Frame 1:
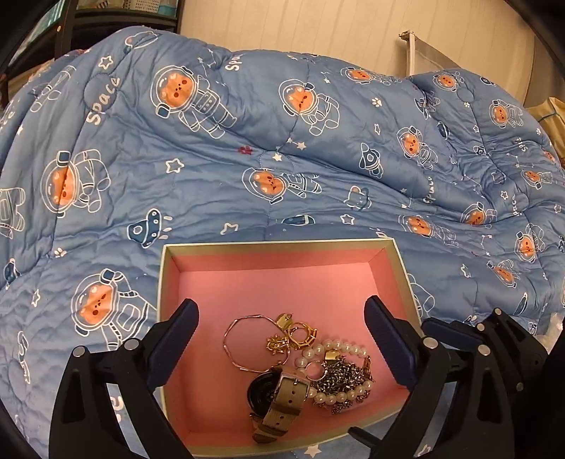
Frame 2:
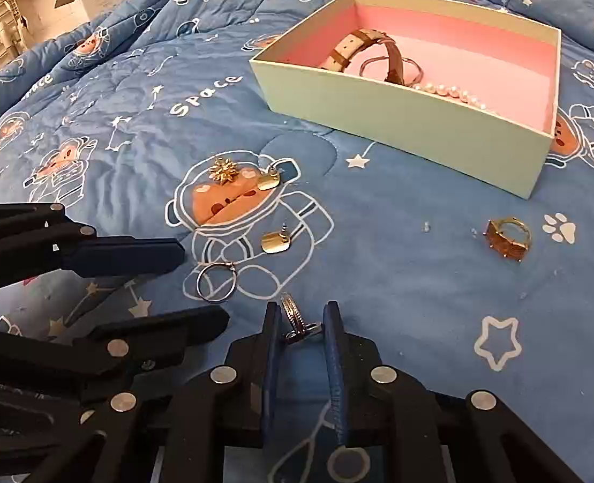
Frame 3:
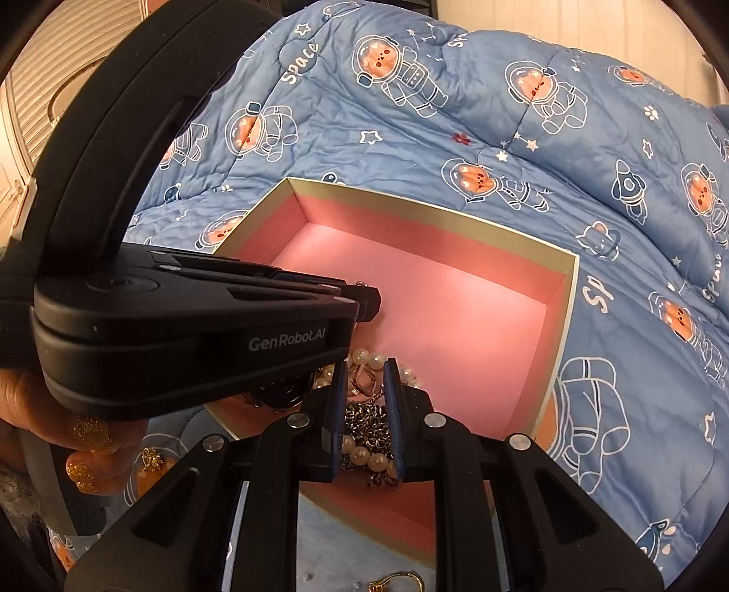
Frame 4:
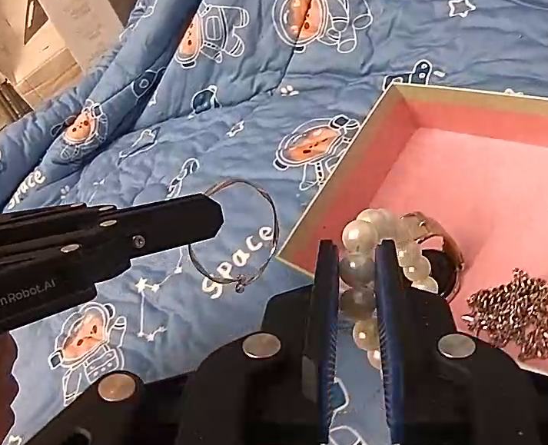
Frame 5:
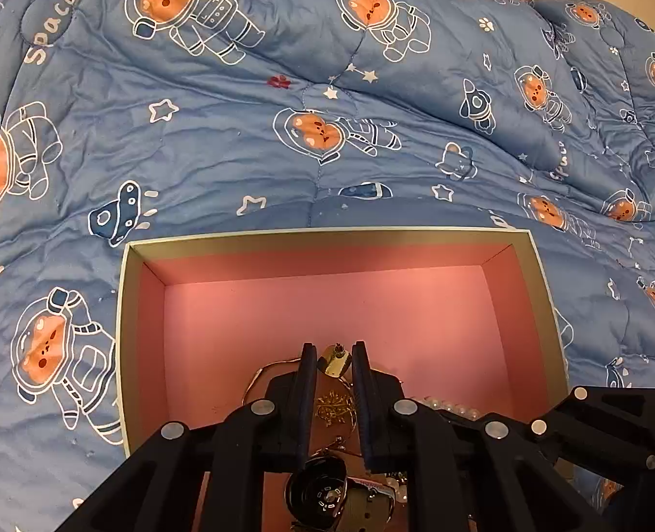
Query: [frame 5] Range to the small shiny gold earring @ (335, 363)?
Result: 134 millimetres
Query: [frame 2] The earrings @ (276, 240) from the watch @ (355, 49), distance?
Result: 124 millimetres
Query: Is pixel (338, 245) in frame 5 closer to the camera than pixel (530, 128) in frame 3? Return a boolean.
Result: true
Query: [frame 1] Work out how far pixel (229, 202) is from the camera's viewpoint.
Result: 268 millimetres
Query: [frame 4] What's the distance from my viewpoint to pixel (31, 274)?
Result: 139 millimetres
